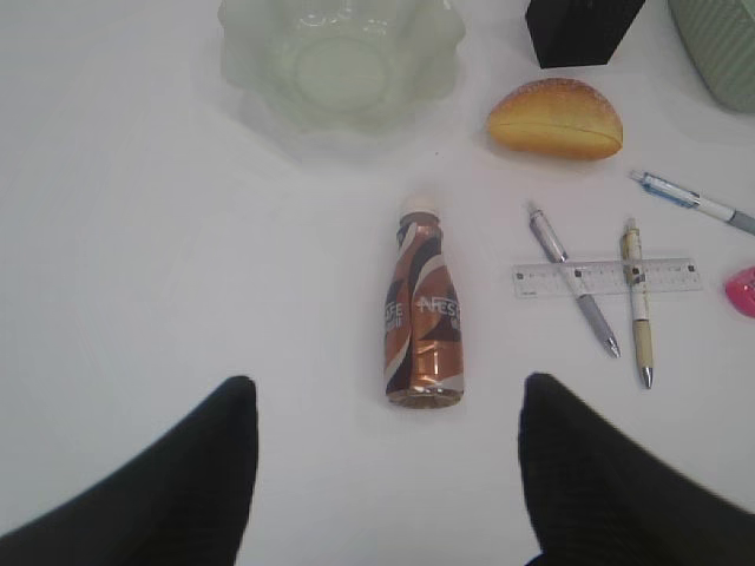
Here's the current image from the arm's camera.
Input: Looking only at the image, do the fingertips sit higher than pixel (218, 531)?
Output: Yes.
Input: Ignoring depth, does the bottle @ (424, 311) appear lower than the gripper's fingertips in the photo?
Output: No.
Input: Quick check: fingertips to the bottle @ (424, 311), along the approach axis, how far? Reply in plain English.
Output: The approach depth from the fingertips to the bottle @ (424, 311) is about 27 centimetres.
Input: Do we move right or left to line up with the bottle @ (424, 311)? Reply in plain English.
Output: For alignment with the bottle @ (424, 311), the direction of travel is right.
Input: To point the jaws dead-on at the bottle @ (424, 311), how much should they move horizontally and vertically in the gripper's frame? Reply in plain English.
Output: The sideways and vertical offset from the gripper's axis to the bottle @ (424, 311) is 3 centimetres right and 11 centimetres down.
